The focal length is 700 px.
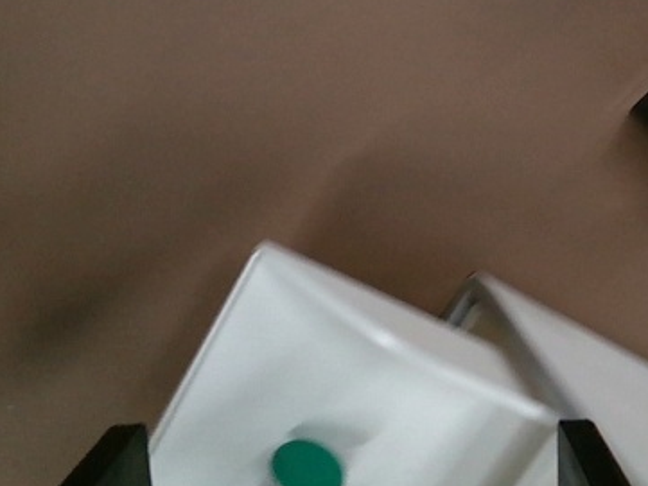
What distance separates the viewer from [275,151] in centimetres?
40.5

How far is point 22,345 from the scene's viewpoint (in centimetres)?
44.1

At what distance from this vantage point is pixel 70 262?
0.423 m

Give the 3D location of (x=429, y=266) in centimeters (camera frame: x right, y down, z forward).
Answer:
(6.7, 1.4, 43.7)

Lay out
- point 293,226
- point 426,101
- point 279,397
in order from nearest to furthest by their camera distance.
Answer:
point 279,397 < point 426,101 < point 293,226

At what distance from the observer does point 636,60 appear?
0.394 metres

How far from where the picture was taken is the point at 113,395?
458 millimetres

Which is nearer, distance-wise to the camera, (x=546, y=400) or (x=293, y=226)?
(x=546, y=400)

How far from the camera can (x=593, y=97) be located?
0.401 meters

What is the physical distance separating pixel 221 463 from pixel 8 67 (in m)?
0.237

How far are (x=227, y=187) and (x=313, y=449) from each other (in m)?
0.153

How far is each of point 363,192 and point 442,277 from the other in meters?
0.076

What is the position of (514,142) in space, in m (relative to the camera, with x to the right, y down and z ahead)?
(0.115, -0.061, 0.409)

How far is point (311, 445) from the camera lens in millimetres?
374

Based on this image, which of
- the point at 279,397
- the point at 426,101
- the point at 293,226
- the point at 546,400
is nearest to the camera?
the point at 546,400

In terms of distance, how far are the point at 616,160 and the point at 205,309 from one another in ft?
0.890

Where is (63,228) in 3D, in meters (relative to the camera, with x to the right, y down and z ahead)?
(-0.148, -0.009, 0.415)

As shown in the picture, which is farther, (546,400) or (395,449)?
(395,449)

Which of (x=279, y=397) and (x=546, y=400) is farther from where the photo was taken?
(x=279, y=397)

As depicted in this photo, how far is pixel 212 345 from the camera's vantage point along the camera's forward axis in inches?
13.78

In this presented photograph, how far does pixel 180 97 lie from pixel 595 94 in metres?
0.243

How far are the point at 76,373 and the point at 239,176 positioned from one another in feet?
0.528

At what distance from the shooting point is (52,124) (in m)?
0.393
